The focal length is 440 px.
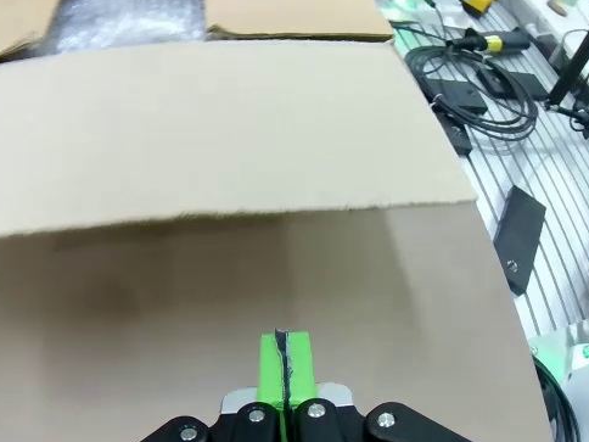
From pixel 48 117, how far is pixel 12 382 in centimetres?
15.5

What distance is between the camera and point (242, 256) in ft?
0.935

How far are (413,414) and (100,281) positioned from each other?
22.0cm

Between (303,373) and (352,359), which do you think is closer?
(303,373)

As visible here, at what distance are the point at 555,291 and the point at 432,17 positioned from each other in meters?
0.536

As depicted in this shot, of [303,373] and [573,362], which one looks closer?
[303,373]

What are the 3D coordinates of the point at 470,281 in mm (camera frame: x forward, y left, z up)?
(307, -131, -43)

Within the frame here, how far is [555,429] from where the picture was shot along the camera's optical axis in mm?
358

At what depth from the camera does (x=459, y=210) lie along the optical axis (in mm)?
343

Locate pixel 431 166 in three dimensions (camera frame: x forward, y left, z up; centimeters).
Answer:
(20.7, -6.7, 2.7)

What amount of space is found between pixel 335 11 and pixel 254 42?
0.223ft

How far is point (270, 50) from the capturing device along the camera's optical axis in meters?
0.244

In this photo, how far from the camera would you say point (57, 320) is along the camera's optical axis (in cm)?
23.7

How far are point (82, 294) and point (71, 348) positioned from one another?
36 mm

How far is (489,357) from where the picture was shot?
27.7 cm

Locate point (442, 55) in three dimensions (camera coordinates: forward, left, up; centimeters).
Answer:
(68.9, -25.4, 28.3)

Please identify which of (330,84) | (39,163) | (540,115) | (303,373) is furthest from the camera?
(540,115)

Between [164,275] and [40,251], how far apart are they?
0.290ft

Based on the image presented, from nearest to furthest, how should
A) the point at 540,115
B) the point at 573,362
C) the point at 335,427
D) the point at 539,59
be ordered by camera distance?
1. the point at 335,427
2. the point at 573,362
3. the point at 540,115
4. the point at 539,59

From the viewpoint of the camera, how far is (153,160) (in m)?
0.182

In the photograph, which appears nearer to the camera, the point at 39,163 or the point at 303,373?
the point at 303,373

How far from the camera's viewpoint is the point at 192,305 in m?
0.260

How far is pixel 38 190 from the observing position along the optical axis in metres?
0.163
